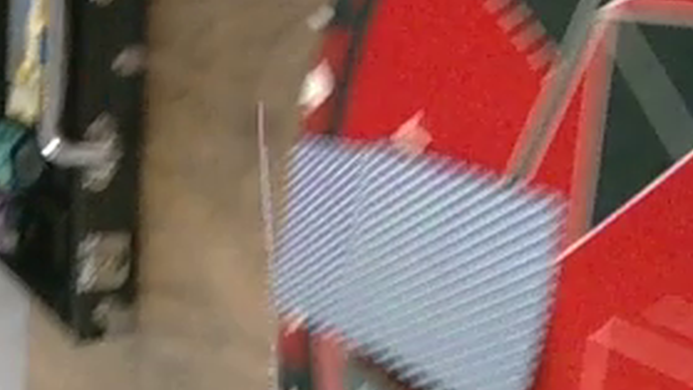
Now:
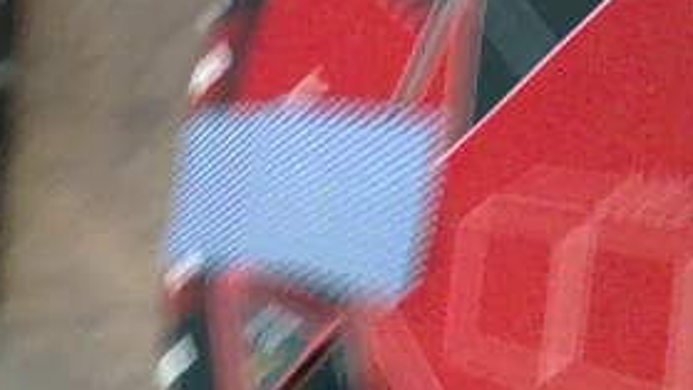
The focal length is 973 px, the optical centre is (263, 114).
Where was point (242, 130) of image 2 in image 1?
[342, 172]
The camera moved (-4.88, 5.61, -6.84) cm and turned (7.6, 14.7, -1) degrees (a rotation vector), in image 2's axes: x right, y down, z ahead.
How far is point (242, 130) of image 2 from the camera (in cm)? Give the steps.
Same point in image 1: (342, 172)
Lens distortion: small
Without the rotation = (342, 172) rotated by (-7.6, -14.7, 1) degrees = (87, 305)
Shift in y = 305 - 130 = 175 px
Pixels from centre = 305 - 114 = 191 px
Depth = (focal length * move down - pixels from centre * move ahead) / shift = (973 * 5.61 - 191 * (-6.84)) / 175 = (5458.53 - (-1306.44)) / 175 = 6764.97 / 175 = 38.7 cm
